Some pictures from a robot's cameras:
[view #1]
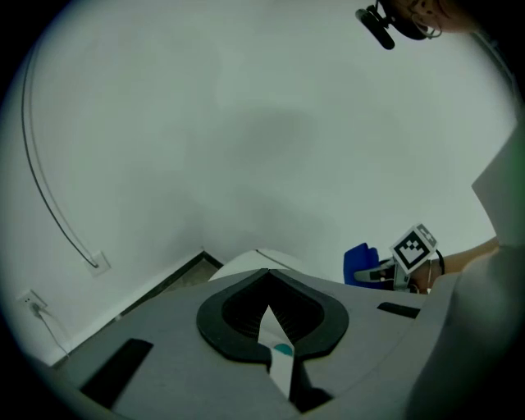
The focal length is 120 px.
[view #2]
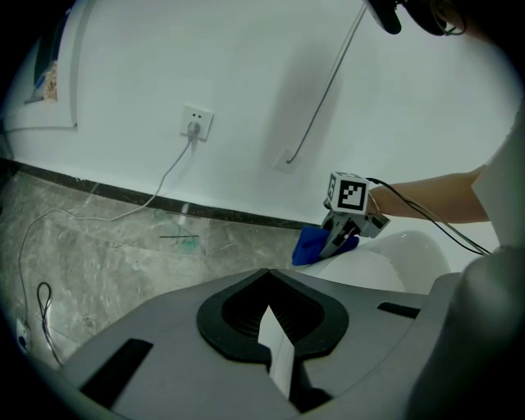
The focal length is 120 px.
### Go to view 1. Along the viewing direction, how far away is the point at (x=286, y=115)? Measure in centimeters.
About 41.2 centimetres

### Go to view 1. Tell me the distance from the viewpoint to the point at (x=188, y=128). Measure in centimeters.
About 44.7 centimetres

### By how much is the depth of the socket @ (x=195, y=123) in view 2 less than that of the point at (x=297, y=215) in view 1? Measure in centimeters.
21.9 centimetres

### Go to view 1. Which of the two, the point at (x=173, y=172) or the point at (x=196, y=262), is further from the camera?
The point at (x=196, y=262)

